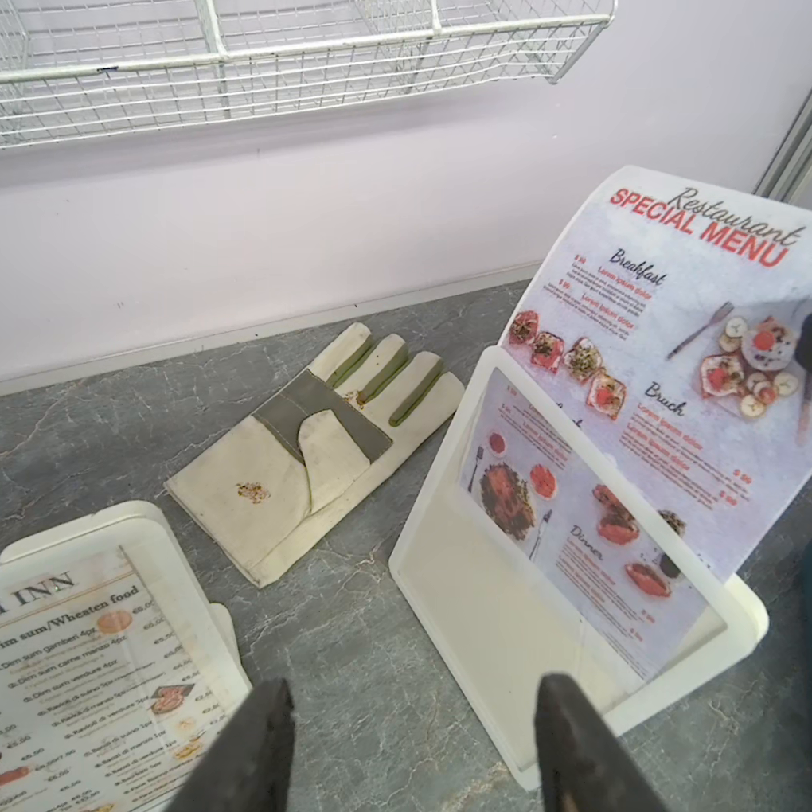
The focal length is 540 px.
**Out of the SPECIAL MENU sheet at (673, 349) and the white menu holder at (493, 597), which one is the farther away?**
the white menu holder

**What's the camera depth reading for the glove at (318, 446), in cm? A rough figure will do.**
about 48 centimetres

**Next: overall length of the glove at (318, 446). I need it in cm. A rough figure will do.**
about 25 centimetres

